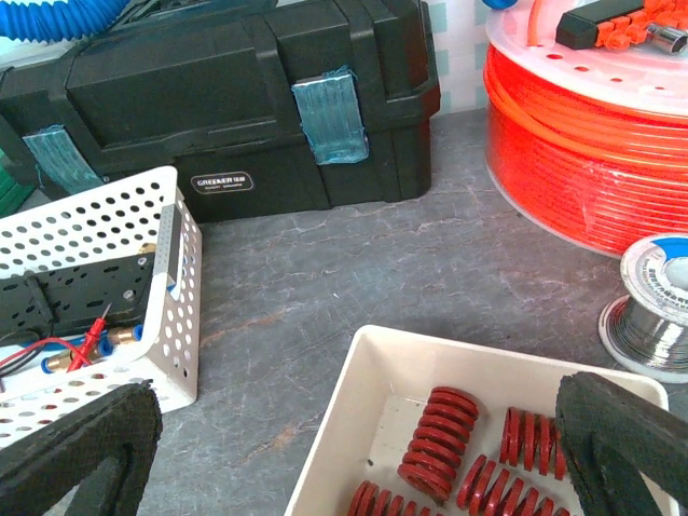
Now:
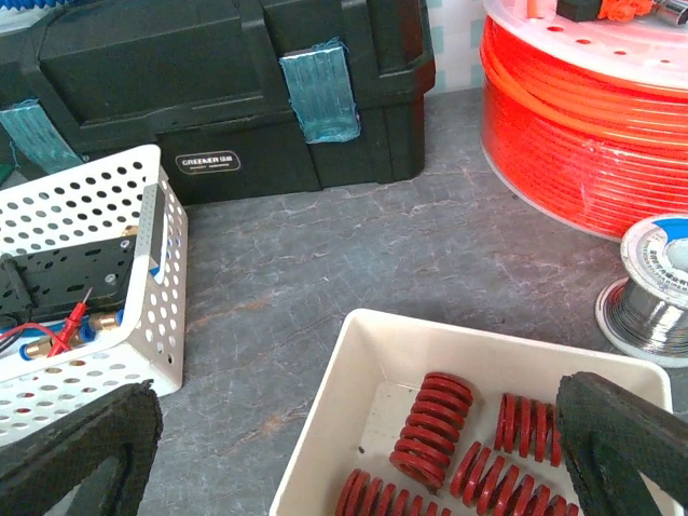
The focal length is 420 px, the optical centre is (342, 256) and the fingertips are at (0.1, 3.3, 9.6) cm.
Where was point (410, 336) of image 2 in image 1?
[417, 351]
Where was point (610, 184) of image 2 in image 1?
[611, 203]
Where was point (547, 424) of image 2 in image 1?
[550, 438]
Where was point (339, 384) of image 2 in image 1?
[348, 398]
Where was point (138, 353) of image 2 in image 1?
[156, 367]
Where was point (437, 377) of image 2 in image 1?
[443, 391]
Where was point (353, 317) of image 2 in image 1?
[362, 333]
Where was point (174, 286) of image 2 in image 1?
[189, 302]
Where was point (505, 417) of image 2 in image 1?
[509, 430]
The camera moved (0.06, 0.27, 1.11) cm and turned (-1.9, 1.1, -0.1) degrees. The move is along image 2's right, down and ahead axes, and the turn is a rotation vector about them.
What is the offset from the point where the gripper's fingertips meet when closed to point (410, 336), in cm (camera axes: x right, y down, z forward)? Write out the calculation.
In image 1: (417, 351)
Lens distortion: small
Corrected for the turn = (417, 351) rotated by (1.9, -1.1, 0.1) degrees = (408, 336)
Shift in x = 408 - 410 = -2 px, too small to triangulate
Depth by eye ~ 21.9 cm
Right of the camera = (x - centre x) * depth / focal length = (410 - 342) * 21.9 / 420 = 3.5 cm
Down from the camera = (y - centre y) * depth / focal length = (336 - 256) * 21.9 / 420 = 4.2 cm
From the fingertips = (right, down, depth) - fingertips = (3.5, 4.2, 21.9) - (0.1, 3.3, 9.6) = (3.4, 0.9, 12.3) cm
Between the fingers? no
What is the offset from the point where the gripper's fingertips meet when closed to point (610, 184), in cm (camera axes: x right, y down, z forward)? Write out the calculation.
In image 1: (611, 203)
Lens distortion: small
Corrected for the turn = (611, 203) rotated by (1.9, -1.1, 0.1) degrees = (601, 190)
Shift in x = 601 - 610 = -9 px, too small to triangulate
Depth by eye ~ 27.0 cm
Right of the camera ~ 17.5 cm
Down from the camera ~ -4.7 cm
From the fingertips = (right, down, depth) - fingertips = (17.5, -4.7, 27.0) - (0.1, 3.3, 9.6) = (17.4, -8.0, 17.4) cm
Between the fingers? no
